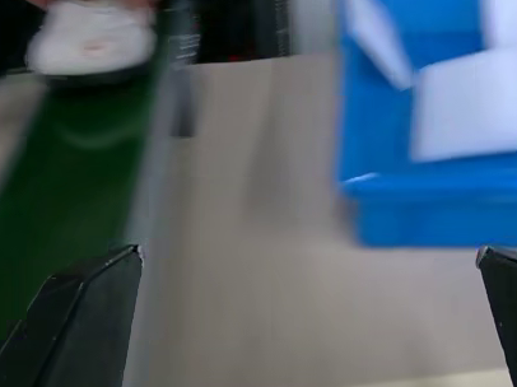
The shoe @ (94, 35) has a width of 7.5 cm.
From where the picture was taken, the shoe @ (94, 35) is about 31.4 cm away.
